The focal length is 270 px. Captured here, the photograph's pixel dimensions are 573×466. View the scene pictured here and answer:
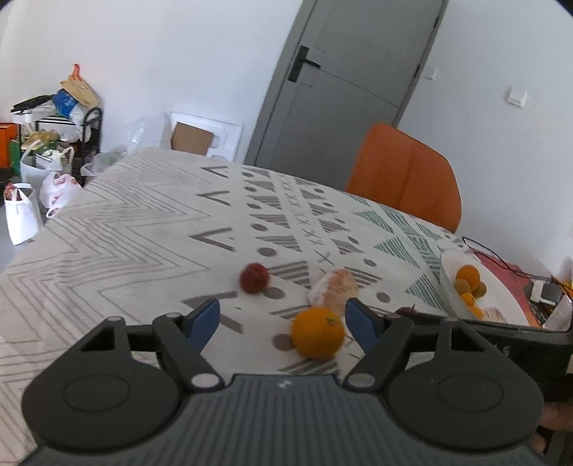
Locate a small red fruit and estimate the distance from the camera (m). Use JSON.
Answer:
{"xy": [254, 278], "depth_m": 0.210}

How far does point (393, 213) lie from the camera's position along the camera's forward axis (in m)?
0.501

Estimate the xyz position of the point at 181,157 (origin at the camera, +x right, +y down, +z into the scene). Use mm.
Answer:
(-161, -130, 383)

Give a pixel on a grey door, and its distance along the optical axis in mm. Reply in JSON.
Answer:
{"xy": [344, 82], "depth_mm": 1388}

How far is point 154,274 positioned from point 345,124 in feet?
5.357

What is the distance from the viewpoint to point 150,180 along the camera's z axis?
30.0 cm

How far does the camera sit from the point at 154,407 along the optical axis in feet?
0.151

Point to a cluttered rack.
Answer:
(54,143)

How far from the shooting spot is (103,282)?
0.533 ft

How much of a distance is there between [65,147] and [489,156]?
84.68 inches

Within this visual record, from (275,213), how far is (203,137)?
1.331 metres

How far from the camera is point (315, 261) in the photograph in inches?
10.68

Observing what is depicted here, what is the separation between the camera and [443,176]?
2.550 ft

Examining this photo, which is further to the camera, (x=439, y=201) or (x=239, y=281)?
(x=439, y=201)

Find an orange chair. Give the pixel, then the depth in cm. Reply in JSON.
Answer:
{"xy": [408, 177], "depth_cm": 78.4}

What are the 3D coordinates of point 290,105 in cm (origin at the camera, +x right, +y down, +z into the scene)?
(3.6, -79.9, 144.6)

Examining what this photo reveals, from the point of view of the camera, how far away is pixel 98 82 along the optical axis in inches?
44.10

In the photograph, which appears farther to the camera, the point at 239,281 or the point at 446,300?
the point at 446,300

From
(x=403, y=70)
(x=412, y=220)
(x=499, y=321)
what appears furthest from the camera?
(x=403, y=70)

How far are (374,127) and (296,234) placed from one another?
0.552m

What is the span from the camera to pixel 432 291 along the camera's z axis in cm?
31.0
